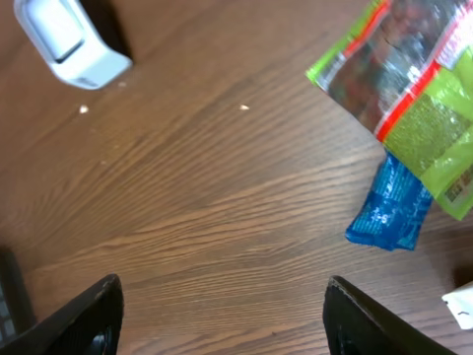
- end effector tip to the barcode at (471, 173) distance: 0.225 m
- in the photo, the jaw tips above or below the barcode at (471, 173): below
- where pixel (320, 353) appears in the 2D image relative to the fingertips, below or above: below
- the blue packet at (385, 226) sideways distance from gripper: 0.144 m to the right
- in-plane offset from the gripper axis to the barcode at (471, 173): 0.178 m to the right and 0.021 m down
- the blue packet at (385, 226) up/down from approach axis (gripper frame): 0.086 m down
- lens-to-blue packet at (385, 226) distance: 0.281 m
